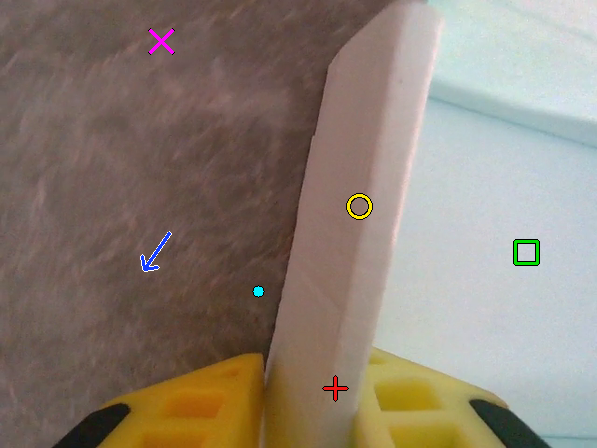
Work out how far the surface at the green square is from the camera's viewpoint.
approx. 11.2 cm
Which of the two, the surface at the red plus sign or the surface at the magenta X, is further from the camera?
the surface at the magenta X
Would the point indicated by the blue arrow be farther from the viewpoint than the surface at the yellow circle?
yes
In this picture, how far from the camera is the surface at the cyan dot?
approx. 9.8 cm
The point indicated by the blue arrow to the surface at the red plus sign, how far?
approx. 5.5 cm
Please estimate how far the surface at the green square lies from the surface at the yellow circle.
approx. 8.1 cm
